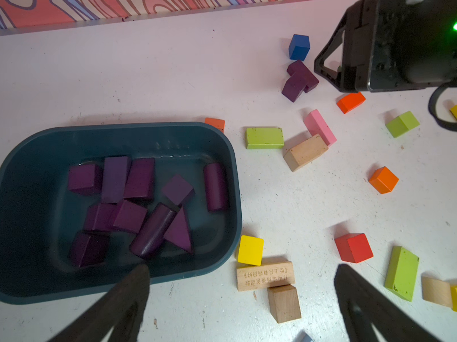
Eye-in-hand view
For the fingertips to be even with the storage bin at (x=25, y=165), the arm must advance 5.0 inches.
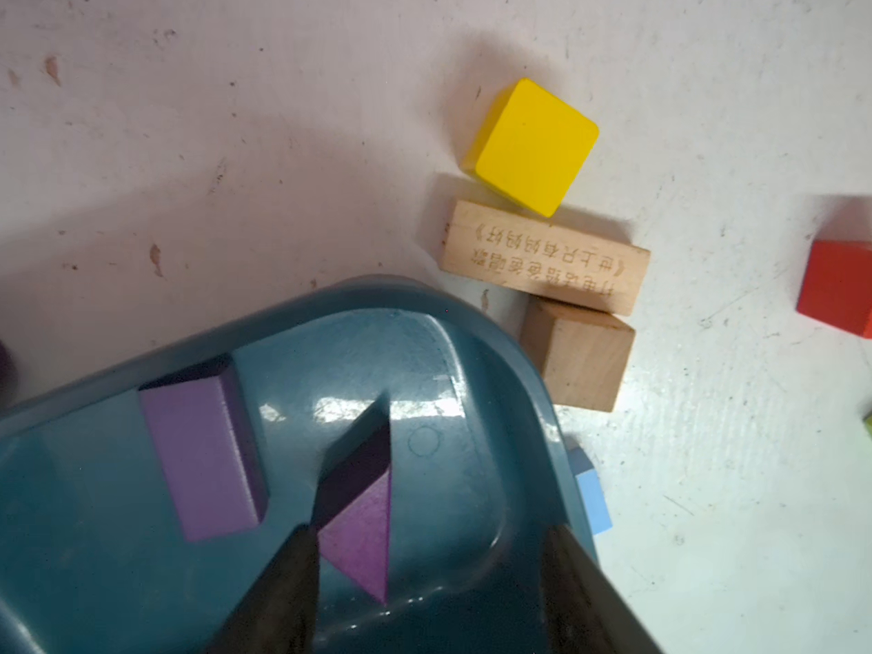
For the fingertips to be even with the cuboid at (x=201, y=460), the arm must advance 2.5 inches.
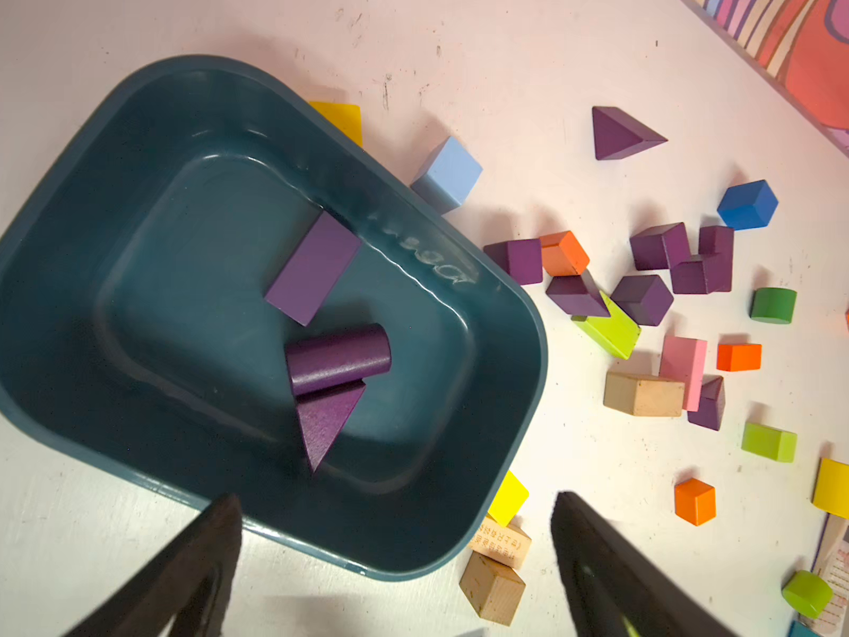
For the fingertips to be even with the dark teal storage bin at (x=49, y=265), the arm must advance 3.0 inches.
